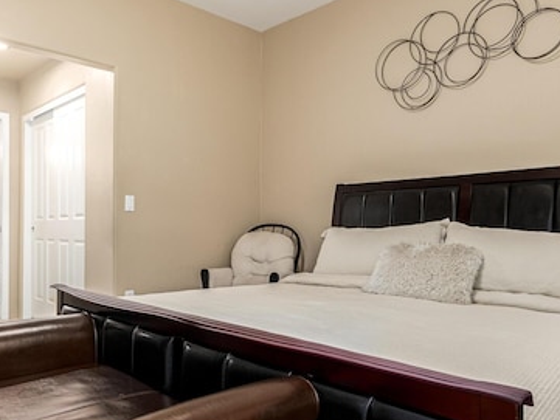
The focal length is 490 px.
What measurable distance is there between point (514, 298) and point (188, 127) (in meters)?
2.70

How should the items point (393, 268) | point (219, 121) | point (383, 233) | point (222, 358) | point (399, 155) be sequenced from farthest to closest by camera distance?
point (219, 121), point (399, 155), point (383, 233), point (393, 268), point (222, 358)

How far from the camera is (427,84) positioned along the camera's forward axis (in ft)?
11.1

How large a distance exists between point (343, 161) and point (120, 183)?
66.3 inches

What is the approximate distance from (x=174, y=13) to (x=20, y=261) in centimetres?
301

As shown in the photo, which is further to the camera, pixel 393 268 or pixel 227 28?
pixel 227 28

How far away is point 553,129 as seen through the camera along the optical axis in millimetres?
2863

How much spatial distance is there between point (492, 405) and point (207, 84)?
142 inches

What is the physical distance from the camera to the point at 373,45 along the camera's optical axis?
12.1 feet

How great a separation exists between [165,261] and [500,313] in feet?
8.27

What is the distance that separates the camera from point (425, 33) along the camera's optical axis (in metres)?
3.40

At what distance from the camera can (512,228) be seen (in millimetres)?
2802

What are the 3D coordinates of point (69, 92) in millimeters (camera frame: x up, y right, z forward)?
(1039, -1868, 4253)

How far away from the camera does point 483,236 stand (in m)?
2.53

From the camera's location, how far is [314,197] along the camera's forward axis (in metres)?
4.02

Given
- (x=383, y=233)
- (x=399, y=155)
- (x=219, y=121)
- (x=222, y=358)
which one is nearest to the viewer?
(x=222, y=358)

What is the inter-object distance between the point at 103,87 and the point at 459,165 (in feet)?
8.60

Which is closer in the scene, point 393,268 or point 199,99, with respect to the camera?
point 393,268

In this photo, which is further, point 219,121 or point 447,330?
point 219,121

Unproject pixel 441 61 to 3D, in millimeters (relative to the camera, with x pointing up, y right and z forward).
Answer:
(960, 1035, 3321)

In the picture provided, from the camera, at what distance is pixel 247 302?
6.91 ft

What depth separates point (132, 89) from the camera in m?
3.63

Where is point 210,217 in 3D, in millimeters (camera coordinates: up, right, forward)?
(-68, -590, 4076)
